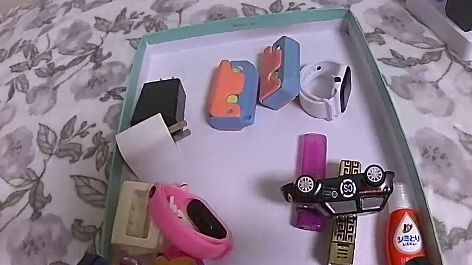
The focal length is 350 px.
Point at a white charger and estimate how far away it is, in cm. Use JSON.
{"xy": [149, 148], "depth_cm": 26.5}
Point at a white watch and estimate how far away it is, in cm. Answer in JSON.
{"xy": [326, 90], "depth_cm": 29.8}
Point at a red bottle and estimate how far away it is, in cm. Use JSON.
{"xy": [404, 238], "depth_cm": 21.7}
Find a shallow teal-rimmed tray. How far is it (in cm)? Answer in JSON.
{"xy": [383, 119], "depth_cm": 29.1}
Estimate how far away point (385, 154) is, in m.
0.277
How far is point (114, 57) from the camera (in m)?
0.394
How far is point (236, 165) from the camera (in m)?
0.288
